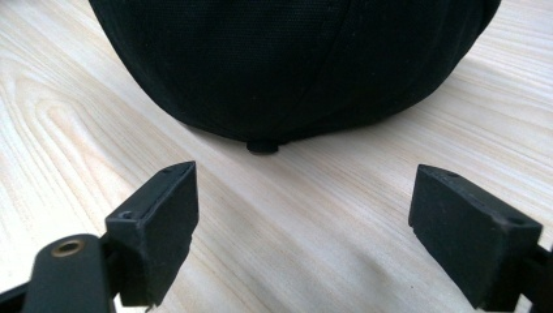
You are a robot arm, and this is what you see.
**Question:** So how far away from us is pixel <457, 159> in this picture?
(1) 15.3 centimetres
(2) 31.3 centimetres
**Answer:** 1

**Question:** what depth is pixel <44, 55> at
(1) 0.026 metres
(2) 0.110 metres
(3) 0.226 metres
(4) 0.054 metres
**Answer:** 3

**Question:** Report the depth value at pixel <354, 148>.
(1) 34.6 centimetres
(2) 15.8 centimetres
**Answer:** 2

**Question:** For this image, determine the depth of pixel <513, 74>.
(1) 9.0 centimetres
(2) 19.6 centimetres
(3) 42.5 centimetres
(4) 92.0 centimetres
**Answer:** 2

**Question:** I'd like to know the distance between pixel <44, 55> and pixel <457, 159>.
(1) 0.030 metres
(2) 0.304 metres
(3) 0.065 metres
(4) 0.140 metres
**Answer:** 2

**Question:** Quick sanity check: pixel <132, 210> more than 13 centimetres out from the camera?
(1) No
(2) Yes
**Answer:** 1

